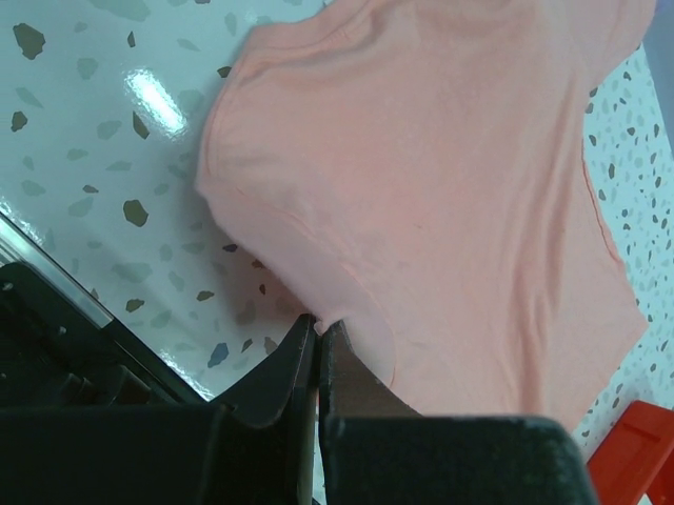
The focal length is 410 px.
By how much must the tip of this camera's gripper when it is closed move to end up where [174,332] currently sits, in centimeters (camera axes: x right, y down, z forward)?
(-11.7, 3.3, 15.4)

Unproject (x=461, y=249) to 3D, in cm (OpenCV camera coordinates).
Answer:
(12.3, -0.6, 42.8)

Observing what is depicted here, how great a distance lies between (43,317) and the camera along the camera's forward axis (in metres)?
0.256

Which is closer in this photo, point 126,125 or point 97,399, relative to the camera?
point 97,399

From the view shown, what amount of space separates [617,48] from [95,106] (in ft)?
1.702

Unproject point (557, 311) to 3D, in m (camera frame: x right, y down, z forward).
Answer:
(0.269, 0.071, 0.513)

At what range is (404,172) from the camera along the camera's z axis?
383mm

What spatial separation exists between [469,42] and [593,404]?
0.533 metres

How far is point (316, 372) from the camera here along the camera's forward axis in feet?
0.320

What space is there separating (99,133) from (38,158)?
1.52 inches

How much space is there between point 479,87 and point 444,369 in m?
0.288

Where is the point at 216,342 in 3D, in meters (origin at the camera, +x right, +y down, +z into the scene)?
(-0.099, 0.067, 0.319)

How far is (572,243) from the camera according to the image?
52.8 centimetres

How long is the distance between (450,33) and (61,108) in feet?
1.046

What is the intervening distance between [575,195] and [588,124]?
9.1 cm

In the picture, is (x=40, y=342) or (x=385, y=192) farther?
(x=385, y=192)

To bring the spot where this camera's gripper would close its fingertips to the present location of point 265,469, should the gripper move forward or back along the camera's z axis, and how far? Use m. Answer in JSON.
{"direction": "back", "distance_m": 0.098}

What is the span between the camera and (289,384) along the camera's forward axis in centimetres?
8.5

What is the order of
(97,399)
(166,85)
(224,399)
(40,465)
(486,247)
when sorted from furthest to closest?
1. (486,247)
2. (166,85)
3. (97,399)
4. (224,399)
5. (40,465)

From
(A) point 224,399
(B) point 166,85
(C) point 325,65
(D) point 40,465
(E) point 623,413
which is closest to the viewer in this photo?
(D) point 40,465

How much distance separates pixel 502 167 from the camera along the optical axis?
435 mm

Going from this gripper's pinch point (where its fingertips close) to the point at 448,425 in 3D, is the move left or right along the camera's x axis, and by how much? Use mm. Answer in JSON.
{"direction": "right", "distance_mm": 16}

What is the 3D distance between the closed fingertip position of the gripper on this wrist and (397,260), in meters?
0.250

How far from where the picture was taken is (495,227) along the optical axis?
0.446 metres

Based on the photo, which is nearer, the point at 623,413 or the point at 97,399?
the point at 97,399

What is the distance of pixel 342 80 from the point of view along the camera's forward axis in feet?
1.111

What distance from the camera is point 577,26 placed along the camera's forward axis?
1.359ft
